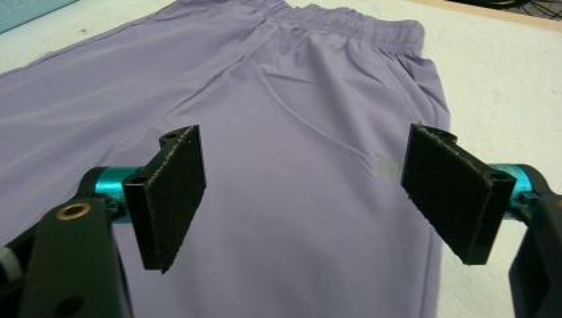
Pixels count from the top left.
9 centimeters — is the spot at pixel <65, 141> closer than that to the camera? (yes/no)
No.
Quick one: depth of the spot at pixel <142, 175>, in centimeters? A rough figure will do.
8 centimeters.
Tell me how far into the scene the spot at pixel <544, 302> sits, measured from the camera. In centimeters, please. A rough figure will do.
6 centimeters.
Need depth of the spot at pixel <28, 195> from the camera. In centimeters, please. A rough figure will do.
19 centimeters.
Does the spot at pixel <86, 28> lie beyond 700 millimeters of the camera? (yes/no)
No.
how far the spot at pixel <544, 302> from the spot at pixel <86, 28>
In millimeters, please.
450 millimeters.
